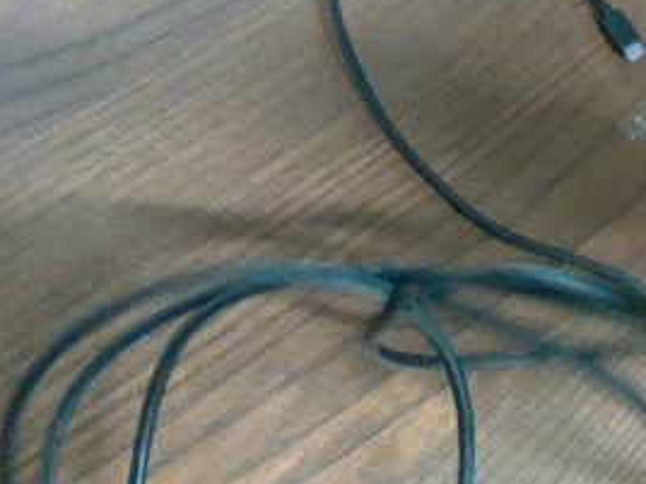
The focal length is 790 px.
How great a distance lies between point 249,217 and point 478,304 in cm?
9.5

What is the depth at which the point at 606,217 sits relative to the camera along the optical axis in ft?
1.096

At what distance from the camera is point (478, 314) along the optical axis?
0.304 metres

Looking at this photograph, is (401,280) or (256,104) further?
(256,104)

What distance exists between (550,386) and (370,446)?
77 millimetres

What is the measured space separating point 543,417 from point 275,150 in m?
0.149

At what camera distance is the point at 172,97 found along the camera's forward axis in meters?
0.325

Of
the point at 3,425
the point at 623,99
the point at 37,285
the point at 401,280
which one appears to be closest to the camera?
the point at 3,425

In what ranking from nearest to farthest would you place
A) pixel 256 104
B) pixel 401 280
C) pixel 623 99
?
pixel 401 280
pixel 256 104
pixel 623 99

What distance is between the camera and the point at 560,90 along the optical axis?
360mm

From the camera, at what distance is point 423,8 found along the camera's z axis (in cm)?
36.7

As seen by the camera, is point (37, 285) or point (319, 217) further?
point (319, 217)

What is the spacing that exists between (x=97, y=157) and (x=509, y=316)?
0.169 meters

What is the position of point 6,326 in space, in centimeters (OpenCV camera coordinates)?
(-10.5, 2.9, 27.6)

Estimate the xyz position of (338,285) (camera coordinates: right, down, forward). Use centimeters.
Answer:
(0.7, 1.7, 30.0)

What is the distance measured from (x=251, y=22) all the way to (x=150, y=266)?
0.120 metres

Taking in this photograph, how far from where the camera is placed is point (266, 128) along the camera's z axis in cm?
32.6

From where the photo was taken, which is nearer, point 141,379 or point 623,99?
point 141,379

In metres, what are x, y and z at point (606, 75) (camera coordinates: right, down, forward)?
(0.137, -0.080, 0.369)

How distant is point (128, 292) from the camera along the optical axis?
0.287 meters

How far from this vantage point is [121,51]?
331 mm

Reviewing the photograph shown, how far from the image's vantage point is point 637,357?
12.08 inches

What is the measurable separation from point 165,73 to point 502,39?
0.154 meters
